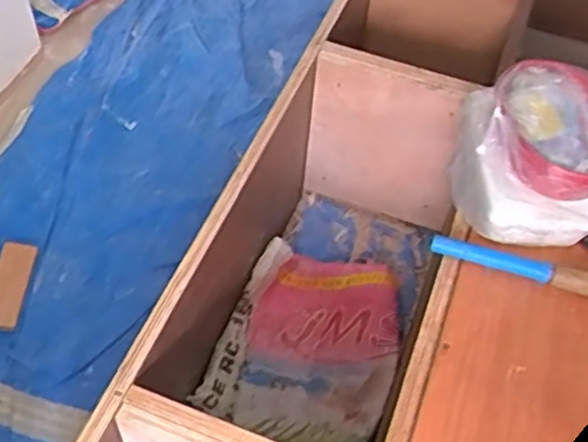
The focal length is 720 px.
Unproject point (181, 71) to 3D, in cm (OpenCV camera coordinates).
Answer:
(-22.7, -30.0, 145.0)

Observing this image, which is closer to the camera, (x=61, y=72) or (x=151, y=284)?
(x=151, y=284)

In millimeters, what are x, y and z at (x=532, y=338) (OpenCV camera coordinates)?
(248, 122, 743)

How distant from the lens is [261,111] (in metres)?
1.426

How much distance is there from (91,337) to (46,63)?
0.675m

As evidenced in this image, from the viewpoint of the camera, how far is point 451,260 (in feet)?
2.634

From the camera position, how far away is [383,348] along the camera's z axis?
3.407 feet

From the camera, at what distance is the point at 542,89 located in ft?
2.613

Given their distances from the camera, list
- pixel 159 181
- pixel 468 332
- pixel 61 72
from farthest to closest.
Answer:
pixel 61 72 > pixel 159 181 > pixel 468 332

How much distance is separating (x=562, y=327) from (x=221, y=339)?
0.464 meters

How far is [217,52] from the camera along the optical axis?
144.9 cm

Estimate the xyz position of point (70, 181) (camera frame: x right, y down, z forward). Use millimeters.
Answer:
(-394, -69, 1266)

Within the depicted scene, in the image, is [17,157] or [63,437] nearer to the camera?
[63,437]

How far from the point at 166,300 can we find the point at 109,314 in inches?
12.93

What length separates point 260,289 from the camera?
42.26 inches

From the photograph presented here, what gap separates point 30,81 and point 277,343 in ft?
2.501

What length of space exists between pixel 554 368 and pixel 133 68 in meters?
1.011

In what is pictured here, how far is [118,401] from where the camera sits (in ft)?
2.339

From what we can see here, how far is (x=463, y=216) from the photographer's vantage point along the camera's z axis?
830mm

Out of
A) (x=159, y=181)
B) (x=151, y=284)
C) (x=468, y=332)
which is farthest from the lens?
(x=159, y=181)

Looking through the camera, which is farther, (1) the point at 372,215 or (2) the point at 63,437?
(1) the point at 372,215

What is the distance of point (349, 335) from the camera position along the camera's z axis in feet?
3.498

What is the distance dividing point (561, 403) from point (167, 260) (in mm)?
651
